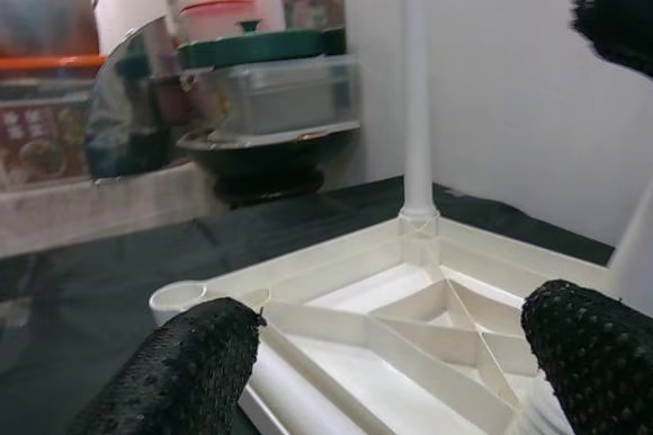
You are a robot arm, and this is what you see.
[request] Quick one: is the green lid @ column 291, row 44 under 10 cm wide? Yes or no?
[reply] Yes.
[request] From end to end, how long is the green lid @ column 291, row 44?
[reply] 28 cm.
